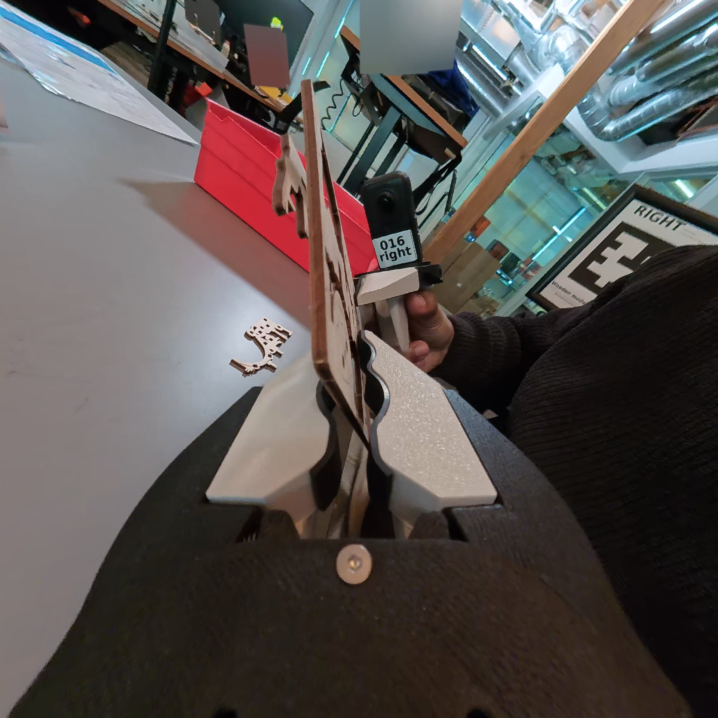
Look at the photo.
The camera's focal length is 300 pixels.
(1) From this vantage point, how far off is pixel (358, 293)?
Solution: Approx. 16.4 centimetres.
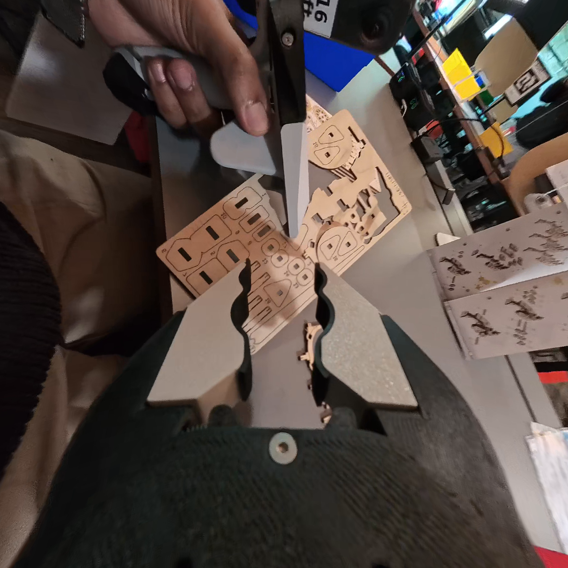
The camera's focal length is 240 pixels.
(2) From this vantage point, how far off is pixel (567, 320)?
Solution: Approx. 29.9 centimetres.
